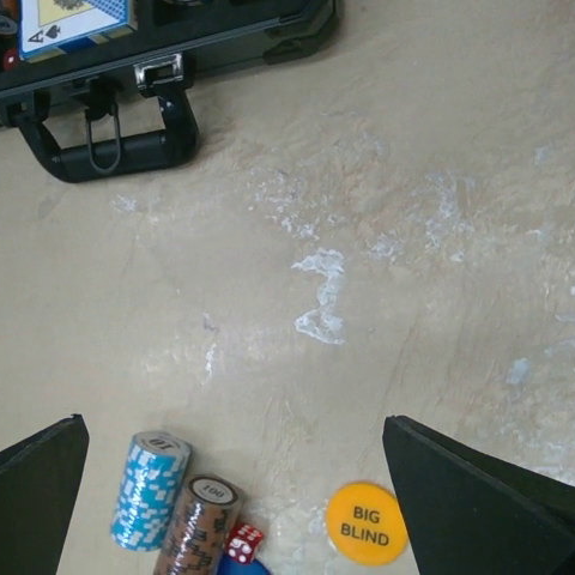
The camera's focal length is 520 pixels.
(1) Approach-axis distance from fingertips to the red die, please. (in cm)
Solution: 5.9 cm ahead.
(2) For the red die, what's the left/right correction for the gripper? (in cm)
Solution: About 0.5 cm right, I think.
